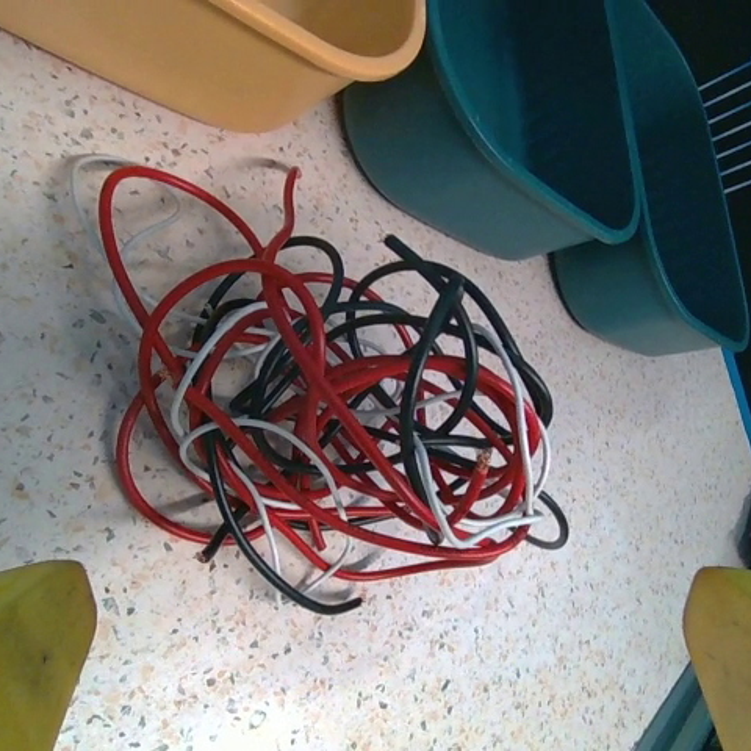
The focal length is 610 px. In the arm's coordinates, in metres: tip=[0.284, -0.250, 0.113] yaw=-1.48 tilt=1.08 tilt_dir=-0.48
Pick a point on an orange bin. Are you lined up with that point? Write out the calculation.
Orange bin: pixel (244, 66)
Where the gripper would land if it went straight down: (118, 597)
Offset right in the image ≈ -0.006 m (as if seen from straight overhead; perspective puts the point's pixel right of the landing spot)
Offset up in the image ≈ 0.144 m
Image right, in the arm's axes = (cos(yaw), sin(yaw)) = (cos(-1.48), sin(-1.48)) = (0.091, -0.996)
Image up, in the arm's axes = (-sin(yaw), cos(yaw)) = (0.996, 0.091)
Move = offset right × image right + offset up × image up = -0.006 × (0.091, -0.996) + 0.144 × (0.996, 0.091) = (0.143, 0.019) m
Target = tip + move = (0.284, -0.250) + (0.143, 0.019) = (0.427, -0.231) m
Distance to move = √(0.143² + 0.019²) = 0.144 m
Lined up (within 0.02 m)? 0.144 ≥ 0.02, so no
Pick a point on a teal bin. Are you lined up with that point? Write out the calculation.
Teal bin: pixel (463, 157)
Where the gripper would land if it went straight down: (118, 597)
Offset right in the image ≈ 0.082 m
Offset up in the image ≈ 0.158 m
Image right, in the arm's axes = (cos(yaw), sin(yaw)) = (cos(-1.48), sin(-1.48)) = (0.091, -0.996)
Image up, in the arm's axes = (-sin(yaw), cos(yaw)) = (0.996, 0.091)
Move = offset right × image right + offset up × image up = 0.082 × (0.091, -0.996) + 0.158 × (0.996, 0.091) = (0.165, -0.067) m
Target = tip + move = (0.284, -0.250) + (0.165, -0.067) = (0.449, -0.317) m
Distance to move = √(0.165² + (-0.067)²) = 0.178 m
Lined up (within 0.02 m)? 0.178 ≥ 0.02, so no
